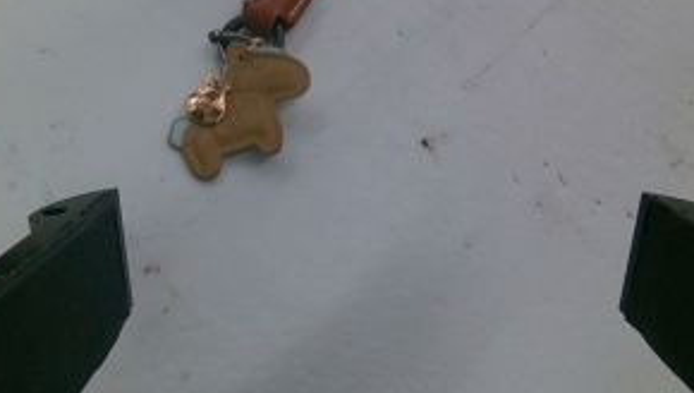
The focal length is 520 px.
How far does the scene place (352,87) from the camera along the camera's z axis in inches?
8.51

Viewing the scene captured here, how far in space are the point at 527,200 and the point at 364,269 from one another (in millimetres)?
74

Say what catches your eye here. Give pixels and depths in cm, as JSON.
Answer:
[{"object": "keychain", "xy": [250, 94], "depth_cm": 19.1}]

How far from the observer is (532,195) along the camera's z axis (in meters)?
0.210

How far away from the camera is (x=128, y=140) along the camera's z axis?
0.186 meters

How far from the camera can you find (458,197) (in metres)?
0.203

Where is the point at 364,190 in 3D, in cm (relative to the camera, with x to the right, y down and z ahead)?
(0.7, -0.2, 19.6)

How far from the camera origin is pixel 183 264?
17.1 centimetres

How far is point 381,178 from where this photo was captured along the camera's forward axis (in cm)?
20.0

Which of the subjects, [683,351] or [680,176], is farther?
[680,176]

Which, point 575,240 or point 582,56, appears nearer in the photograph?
point 575,240

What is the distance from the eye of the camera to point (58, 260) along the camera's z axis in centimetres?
7.0

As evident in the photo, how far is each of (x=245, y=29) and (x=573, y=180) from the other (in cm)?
14.8

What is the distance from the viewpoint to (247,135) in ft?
0.617

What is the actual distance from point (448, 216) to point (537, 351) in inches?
2.18

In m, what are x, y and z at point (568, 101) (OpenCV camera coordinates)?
(0.099, -0.043, 0.237)

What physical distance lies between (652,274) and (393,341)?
0.315ft

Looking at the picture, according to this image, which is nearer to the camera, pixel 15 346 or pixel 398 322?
pixel 15 346
